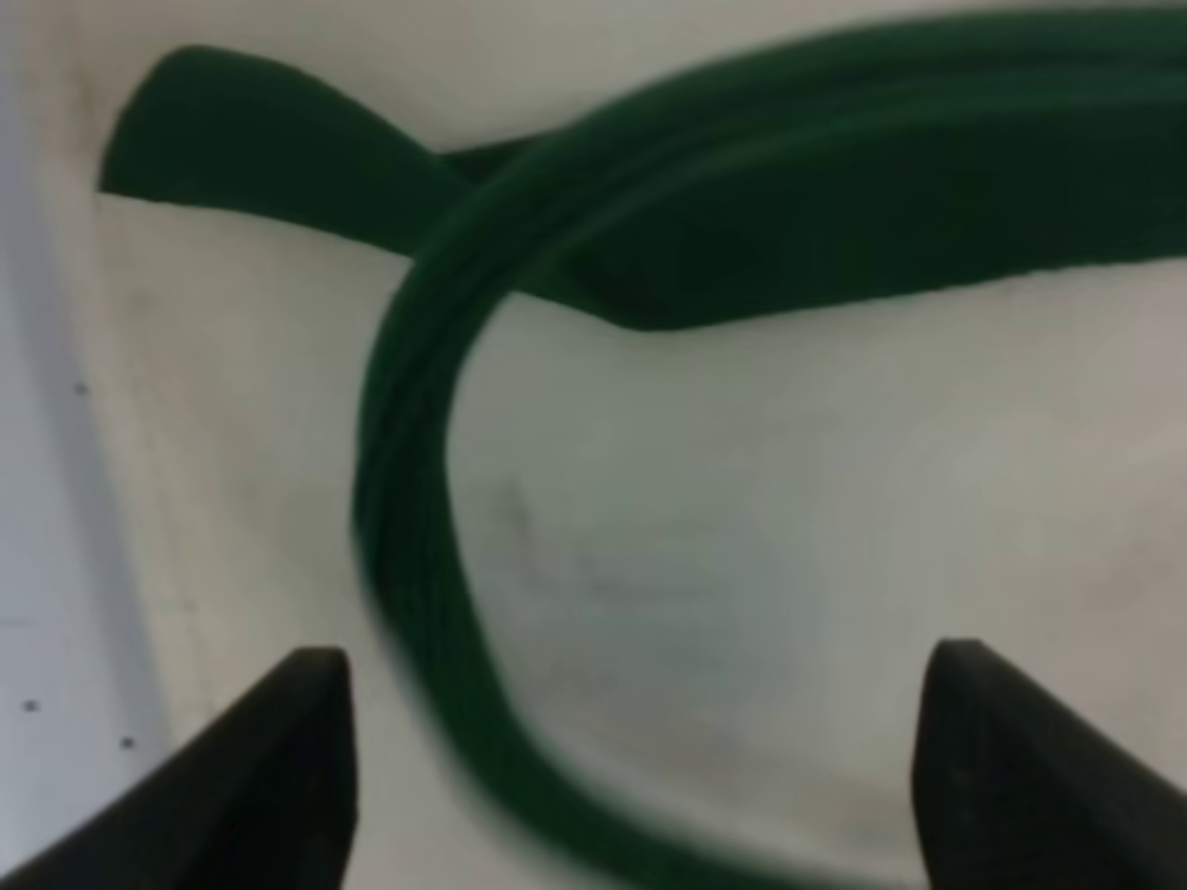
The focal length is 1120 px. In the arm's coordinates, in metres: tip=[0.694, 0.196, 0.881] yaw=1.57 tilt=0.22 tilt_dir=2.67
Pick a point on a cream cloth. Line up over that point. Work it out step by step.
Cream cloth: pixel (742, 499)
Where the gripper would land: (554, 462)
Error right in the image ≈ 0.043 m
Error up in the image ≈ -0.009 m
Image right, in the arm's axes = (cos(yaw), sin(yaw)) = (cos(1.57), sin(1.57)) = (0.001, 1.000)
Image up, in the arm's axes = (-sin(yaw), cos(yaw)) = (-1.000, 0.001)
Move = error right * image right + error up * image up = 0.043 * (0.001, 1.000) + (-0.009) * (-1.000, 0.001) = (0.009, 0.043) m
New position = tip + move = (0.694, 0.196) + (0.009, 0.043) = (0.703, 0.239) m
Length of the move = sqrt(0.009^2 + 0.043^2) = 0.044 m
Lined up before moving (within 0.02 m)? 0.044 >= 0.02, so no
